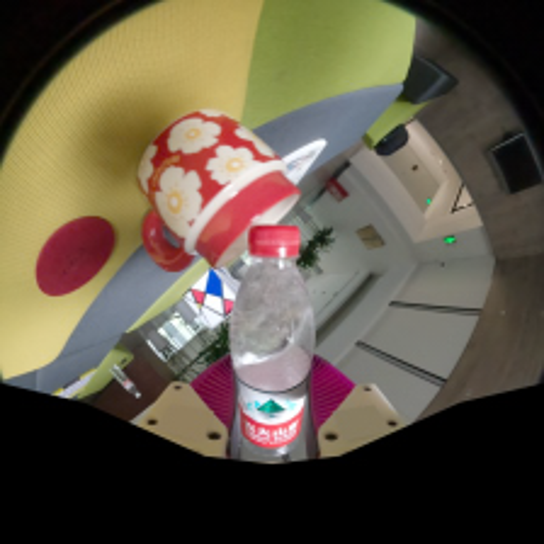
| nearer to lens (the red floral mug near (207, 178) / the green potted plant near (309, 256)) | The red floral mug |
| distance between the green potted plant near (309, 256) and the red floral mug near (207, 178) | 631.6 cm |
